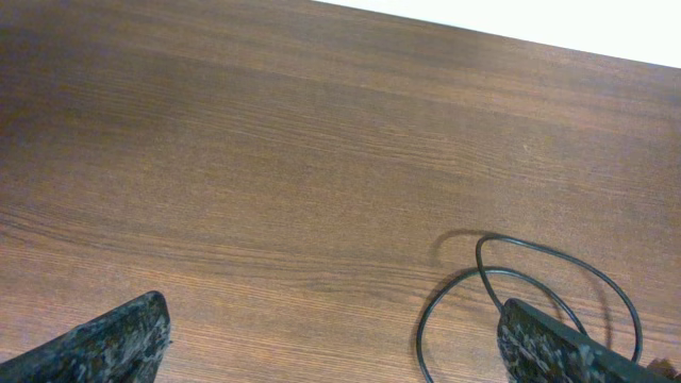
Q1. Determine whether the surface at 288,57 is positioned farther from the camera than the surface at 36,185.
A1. yep

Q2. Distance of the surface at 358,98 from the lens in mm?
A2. 473

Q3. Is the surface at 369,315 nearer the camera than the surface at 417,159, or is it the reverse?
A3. surface at 369,315

